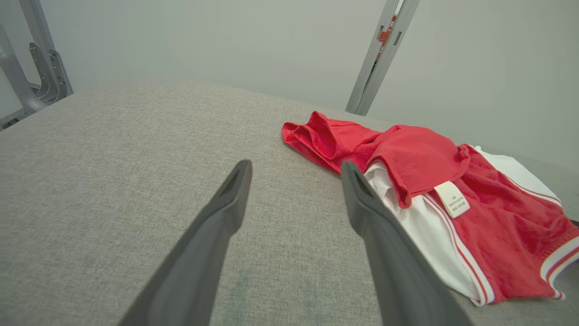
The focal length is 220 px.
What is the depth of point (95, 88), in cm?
32.4
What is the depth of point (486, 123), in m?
0.710
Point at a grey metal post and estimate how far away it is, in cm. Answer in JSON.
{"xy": [385, 50], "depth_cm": 61.0}
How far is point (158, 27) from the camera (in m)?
0.617
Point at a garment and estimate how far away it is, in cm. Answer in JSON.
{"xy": [429, 190], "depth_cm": 20.5}
